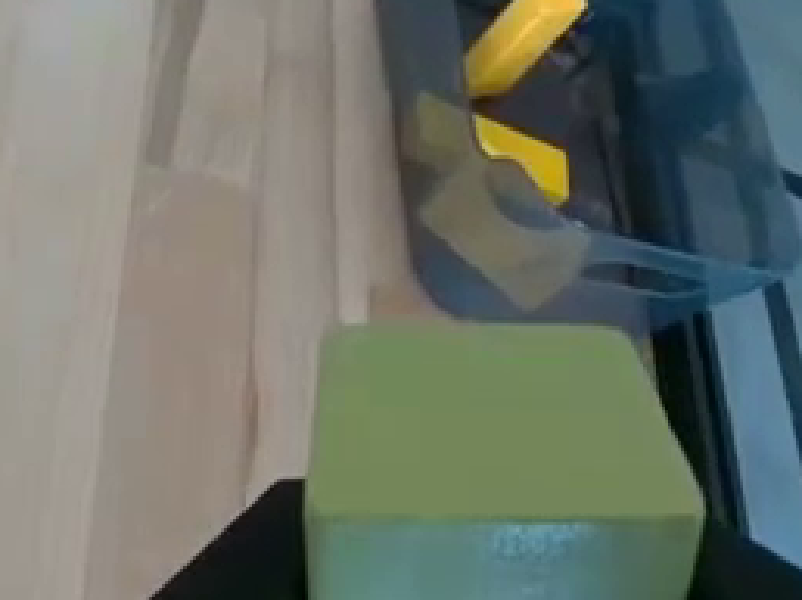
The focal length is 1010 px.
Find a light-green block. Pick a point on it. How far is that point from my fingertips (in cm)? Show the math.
Where the fingertips would meet: pixel (472, 546), depth ≈ 10.9 cm
Light-green block: pixel (505, 498), depth ≈ 7.9 cm
Forward = object depth − fingertip depth = 7.9 − 10.9 = -3.0 cm
Right of the fingertips ≈ 0.0 cm
Down from the fingertips ≈ -0.9 cm
Distance = √(forward² + right² + down²) = √((-3.0)² + 0.0² + (-0.9)²) = 3.1 cm
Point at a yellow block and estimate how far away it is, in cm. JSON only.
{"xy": [545, 4], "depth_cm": 41.9}
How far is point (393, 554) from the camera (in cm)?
7.8
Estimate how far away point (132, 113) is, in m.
0.37
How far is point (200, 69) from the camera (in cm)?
39.5
